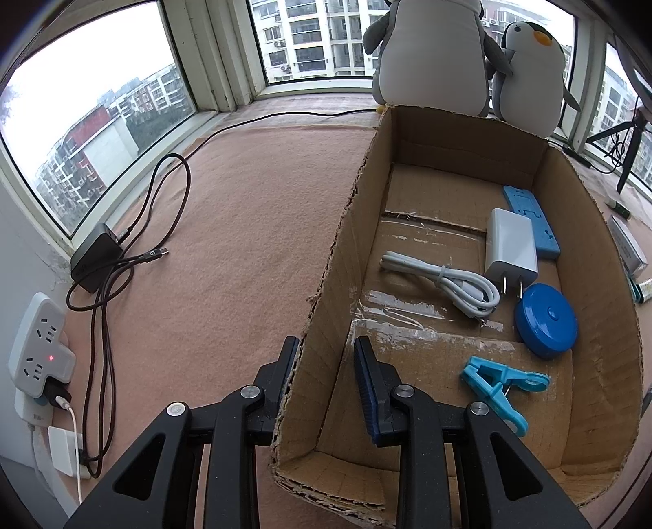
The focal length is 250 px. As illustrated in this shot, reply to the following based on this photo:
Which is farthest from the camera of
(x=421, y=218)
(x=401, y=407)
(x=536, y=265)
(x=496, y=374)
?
(x=421, y=218)

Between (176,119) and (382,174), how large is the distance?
438mm

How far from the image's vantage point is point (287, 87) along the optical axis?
405mm

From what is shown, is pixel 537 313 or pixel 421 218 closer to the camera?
pixel 537 313

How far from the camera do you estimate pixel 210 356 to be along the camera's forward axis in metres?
0.142

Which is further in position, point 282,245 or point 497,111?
point 497,111

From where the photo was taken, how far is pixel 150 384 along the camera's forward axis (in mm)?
133

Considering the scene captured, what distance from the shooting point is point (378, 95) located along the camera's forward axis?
29.7 centimetres

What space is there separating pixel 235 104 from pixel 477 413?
59.1 cm

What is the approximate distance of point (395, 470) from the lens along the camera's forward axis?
9.3cm

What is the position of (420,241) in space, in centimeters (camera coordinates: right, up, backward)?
(6.6, 2.6, -16.7)

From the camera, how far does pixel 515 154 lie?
0.164m

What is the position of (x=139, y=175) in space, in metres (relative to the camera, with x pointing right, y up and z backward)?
(-0.290, 0.159, -0.285)

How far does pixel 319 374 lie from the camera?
9.4 centimetres

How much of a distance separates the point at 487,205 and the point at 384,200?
0.094 m

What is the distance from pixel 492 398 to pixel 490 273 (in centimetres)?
7.9

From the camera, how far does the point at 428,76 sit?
0.753ft

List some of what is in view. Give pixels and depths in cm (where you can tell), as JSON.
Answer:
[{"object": "white power strip", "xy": [38, 346]}, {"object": "round blue disc-shaped case", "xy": [545, 320]}, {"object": "coiled white cable", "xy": [443, 285]}, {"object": "flat blue rectangular block", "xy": [543, 231]}, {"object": "pink felt-covered worktop", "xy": [244, 228], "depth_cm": 19.9}, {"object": "light-blue plastic clip", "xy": [501, 383], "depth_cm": 9.3}]
